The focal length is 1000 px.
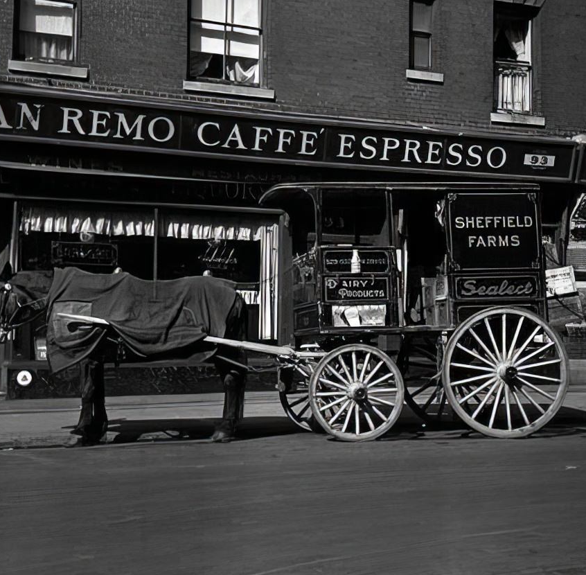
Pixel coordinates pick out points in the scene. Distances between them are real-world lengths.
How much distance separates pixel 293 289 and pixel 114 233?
447 centimetres

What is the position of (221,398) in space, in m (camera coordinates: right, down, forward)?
(-1.09, 1.69, 15.30)

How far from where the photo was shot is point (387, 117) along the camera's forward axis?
17048mm

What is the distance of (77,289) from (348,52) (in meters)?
8.12

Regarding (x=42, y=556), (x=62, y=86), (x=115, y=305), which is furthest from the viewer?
(x=62, y=86)

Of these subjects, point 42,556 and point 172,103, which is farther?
point 172,103

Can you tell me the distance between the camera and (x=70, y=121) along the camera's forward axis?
1467 cm

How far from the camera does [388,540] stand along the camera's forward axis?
20.5ft

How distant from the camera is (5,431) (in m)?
11.1

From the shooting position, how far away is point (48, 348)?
10.4m

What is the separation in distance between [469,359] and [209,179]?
6.04 meters

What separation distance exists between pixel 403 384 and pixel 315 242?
1.83 metres

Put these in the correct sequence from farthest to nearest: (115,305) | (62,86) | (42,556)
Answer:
(62,86), (115,305), (42,556)

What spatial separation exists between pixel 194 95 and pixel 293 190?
4.87 meters

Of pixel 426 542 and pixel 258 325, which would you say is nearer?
pixel 426 542

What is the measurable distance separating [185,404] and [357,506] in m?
7.28

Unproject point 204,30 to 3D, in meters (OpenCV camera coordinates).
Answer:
(-1.42, -4.14, 16.08)

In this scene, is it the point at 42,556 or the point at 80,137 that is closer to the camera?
the point at 42,556

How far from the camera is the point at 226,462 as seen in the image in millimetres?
9444

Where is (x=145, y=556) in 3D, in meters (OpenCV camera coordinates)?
(-0.85, 1.55, 5.80)

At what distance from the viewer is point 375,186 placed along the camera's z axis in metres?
11.0

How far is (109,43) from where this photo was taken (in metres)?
15.1

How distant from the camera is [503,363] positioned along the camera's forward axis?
10879 mm
